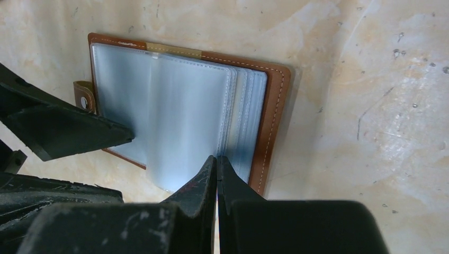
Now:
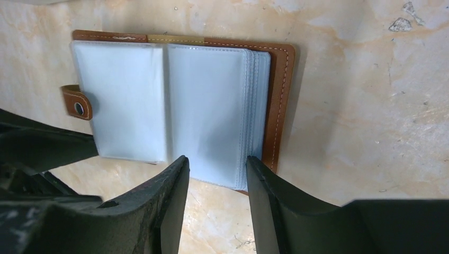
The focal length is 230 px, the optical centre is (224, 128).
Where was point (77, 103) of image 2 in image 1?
moved
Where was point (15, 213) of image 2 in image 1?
on the gripper
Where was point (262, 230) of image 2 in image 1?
on the gripper
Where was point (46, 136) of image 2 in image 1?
moved
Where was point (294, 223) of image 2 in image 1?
on the gripper
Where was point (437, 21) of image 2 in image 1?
out of view
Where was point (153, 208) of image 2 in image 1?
on the gripper
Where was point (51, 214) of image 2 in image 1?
on the gripper
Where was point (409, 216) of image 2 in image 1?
on the gripper
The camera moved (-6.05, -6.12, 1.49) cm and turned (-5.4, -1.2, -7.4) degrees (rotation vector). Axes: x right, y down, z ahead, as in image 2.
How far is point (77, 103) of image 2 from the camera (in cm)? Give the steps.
Match in image 1: it moved, so can't triangulate
Depth ≈ 16.8 cm
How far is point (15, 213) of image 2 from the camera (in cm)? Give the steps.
Match in image 1: it moves with the camera, so can't triangulate
Depth ≈ 3.2 cm
